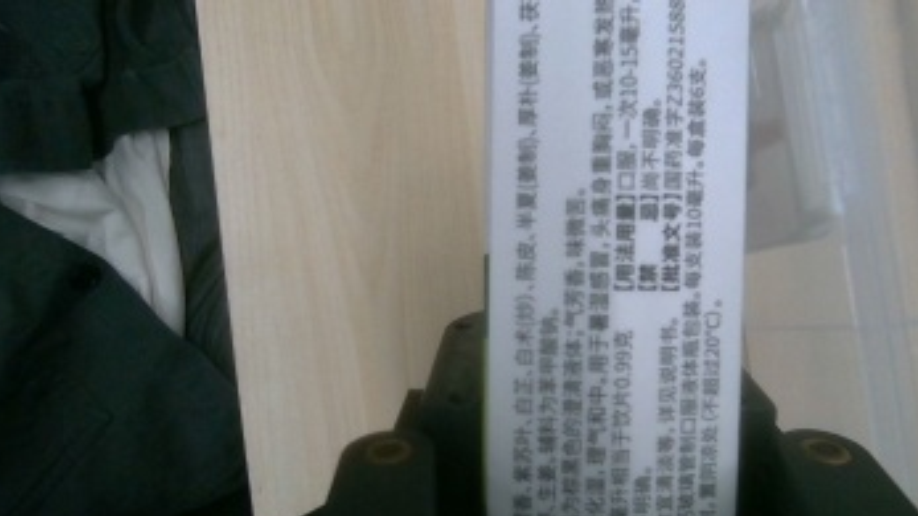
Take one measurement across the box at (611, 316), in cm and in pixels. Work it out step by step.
Actual size: about 3.0 cm
Opposite edges: (488, 316), (742, 318)
Apparent size = sqrt((742 - 488)^2 + (318 - 316)^2) = 254 px
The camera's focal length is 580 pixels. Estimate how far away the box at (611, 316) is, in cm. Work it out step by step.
Distance from the camera = focal length * actual size / apparent size = 580 * 3.0 / 254 = 6.9 cm
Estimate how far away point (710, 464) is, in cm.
6.9
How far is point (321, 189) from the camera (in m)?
0.247
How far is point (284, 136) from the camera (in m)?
0.247
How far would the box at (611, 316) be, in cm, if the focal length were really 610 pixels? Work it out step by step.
Distance from the camera = focal length * actual size / apparent size = 610 * 3.0 / 254 = 7.2 cm
